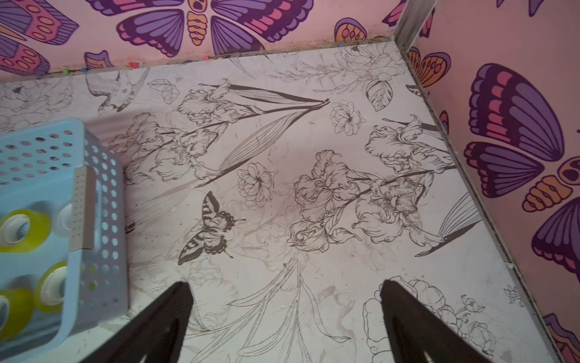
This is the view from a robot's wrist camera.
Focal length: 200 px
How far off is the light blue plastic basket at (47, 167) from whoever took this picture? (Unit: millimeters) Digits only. 269
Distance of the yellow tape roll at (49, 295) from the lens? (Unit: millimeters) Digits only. 224
